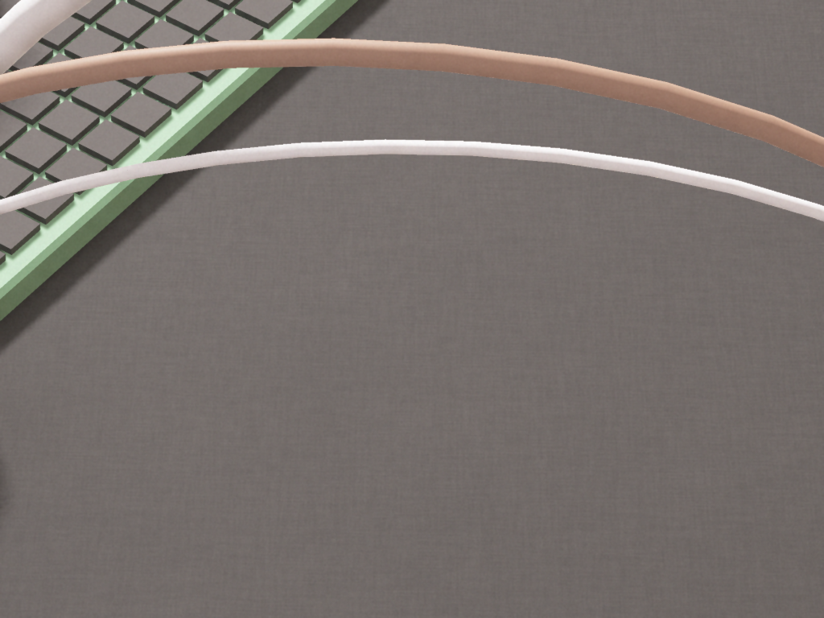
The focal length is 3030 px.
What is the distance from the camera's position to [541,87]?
3.819 ft

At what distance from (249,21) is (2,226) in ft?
0.464

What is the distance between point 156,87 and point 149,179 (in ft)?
0.131

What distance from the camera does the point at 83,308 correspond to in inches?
42.44

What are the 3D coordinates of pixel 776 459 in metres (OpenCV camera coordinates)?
(0.124, 0.051, 1.032)

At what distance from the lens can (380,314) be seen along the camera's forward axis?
1.078 meters

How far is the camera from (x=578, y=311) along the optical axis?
42.53 inches

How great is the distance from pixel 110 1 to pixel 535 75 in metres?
0.394

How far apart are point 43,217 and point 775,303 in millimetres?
264

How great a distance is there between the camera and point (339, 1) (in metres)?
1.183

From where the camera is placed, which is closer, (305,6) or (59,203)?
(59,203)

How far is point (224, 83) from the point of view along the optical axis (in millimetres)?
1142

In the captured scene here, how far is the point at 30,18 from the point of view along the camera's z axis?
91.2 cm

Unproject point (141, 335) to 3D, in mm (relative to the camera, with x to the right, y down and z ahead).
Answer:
(-96, 9, 1069)

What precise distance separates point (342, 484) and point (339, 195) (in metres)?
0.141

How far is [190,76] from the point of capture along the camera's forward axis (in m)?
1.140

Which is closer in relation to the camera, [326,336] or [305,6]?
[326,336]

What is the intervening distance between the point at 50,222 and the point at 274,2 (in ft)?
0.469

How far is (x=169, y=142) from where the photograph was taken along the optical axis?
1120 mm

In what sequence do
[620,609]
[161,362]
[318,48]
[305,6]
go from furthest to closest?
1. [305,6]
2. [161,362]
3. [620,609]
4. [318,48]

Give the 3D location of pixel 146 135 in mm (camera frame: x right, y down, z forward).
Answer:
(-98, -64, 1121)

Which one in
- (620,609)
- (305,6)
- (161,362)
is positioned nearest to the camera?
(620,609)
